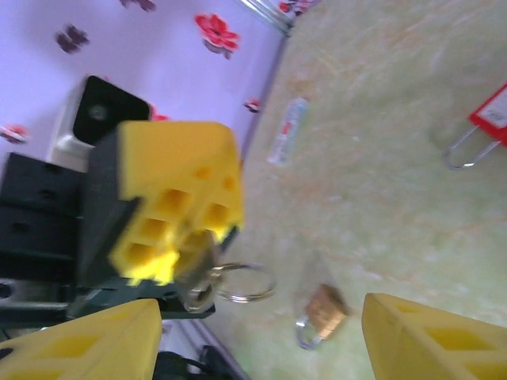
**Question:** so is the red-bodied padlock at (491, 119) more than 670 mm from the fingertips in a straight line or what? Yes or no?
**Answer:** No

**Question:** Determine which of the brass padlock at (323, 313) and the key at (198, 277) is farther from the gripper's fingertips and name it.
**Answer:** brass padlock

